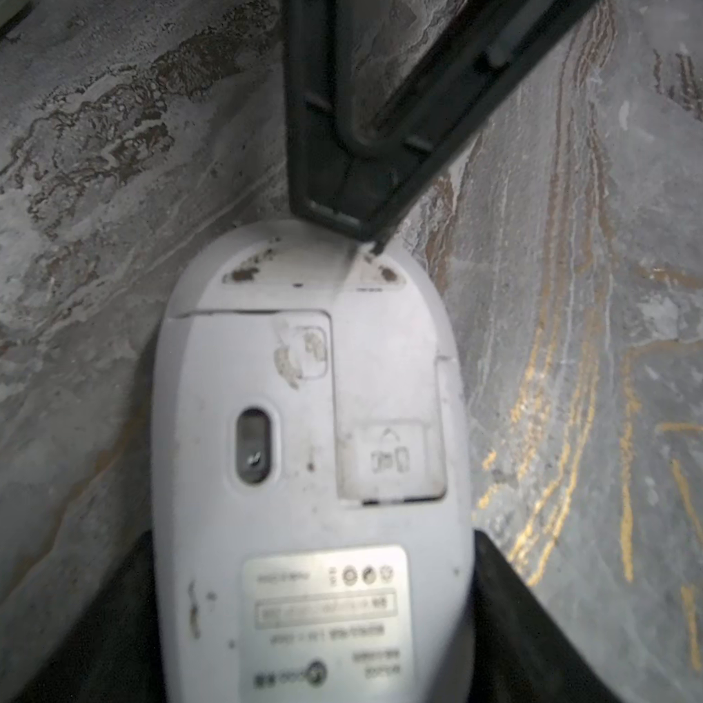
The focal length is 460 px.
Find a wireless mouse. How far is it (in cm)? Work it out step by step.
Position in the image: (312, 484)
Endpoints: (151, 480), (467, 475)
Span in pixels = sqrt((467 - 151)**2 + (480 - 475)**2) = 316 px
Real span ~ 5.3 cm
Distance from the camera = focal length * real span / span in pixels = 460 * 5.3 / 316 = 7.7 cm
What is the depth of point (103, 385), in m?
0.115
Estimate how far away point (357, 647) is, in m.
0.072
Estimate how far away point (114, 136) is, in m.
0.150
